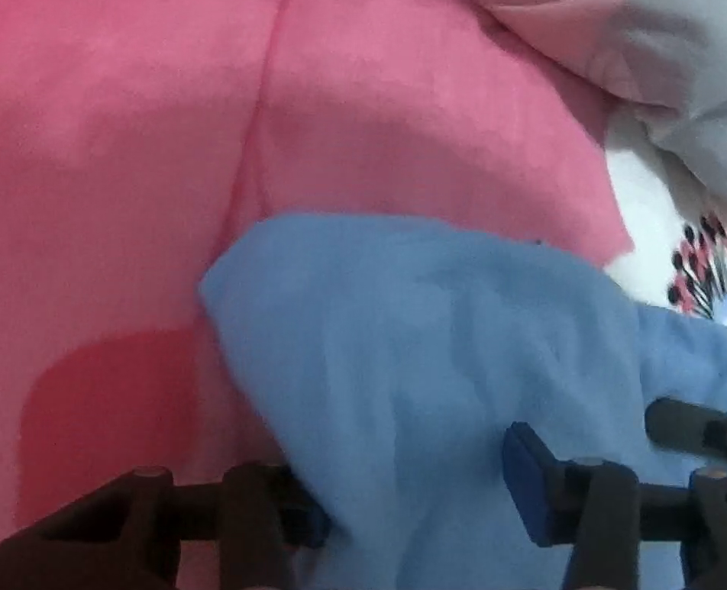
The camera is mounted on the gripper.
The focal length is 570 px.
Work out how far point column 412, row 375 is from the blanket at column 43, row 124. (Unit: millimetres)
105 mm
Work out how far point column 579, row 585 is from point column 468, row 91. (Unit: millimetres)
160 mm
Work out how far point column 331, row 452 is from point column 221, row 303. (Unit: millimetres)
40 mm
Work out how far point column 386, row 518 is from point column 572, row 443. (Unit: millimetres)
62 mm
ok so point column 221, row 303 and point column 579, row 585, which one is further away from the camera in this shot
Point column 221, row 303
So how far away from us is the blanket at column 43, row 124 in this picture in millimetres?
112 mm
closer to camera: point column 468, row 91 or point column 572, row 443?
Point column 572, row 443
